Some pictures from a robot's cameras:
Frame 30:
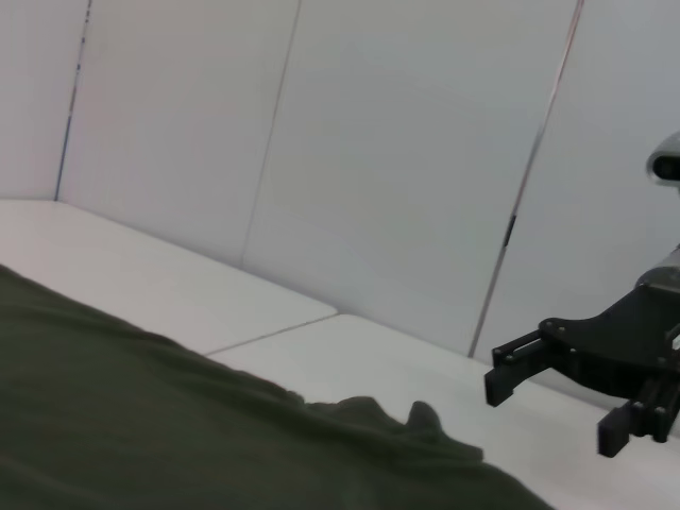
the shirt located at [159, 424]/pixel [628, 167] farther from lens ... pixel [628, 167]
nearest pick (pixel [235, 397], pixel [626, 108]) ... pixel [235, 397]
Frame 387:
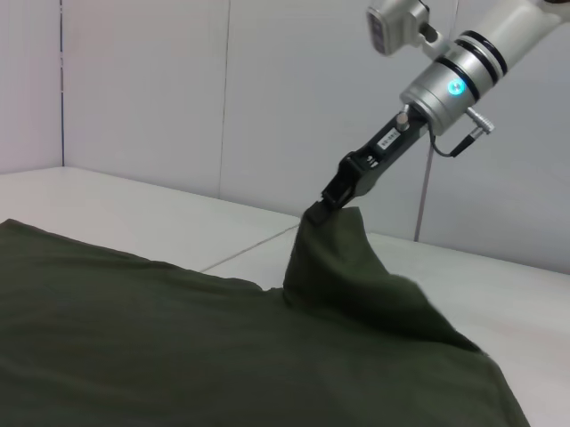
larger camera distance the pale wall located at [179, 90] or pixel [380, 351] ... the pale wall located at [179, 90]
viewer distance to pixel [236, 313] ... 53.6 cm
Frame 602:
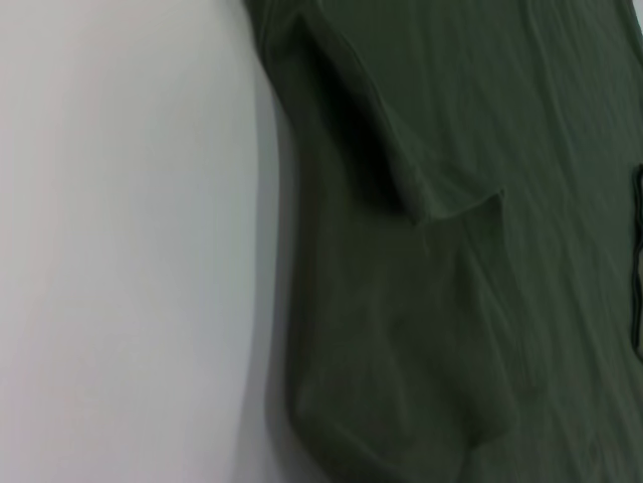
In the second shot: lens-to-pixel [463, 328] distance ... 56.9 cm
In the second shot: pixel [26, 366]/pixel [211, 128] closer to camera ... pixel [26, 366]
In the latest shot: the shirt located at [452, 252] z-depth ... 26.1 cm
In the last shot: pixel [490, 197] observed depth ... 26.4 cm
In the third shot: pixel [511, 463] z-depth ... 25.7 cm
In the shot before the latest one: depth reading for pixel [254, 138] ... 94.0 cm
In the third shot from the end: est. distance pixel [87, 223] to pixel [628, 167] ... 75.8 cm
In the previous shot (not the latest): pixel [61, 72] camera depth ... 107.6 cm
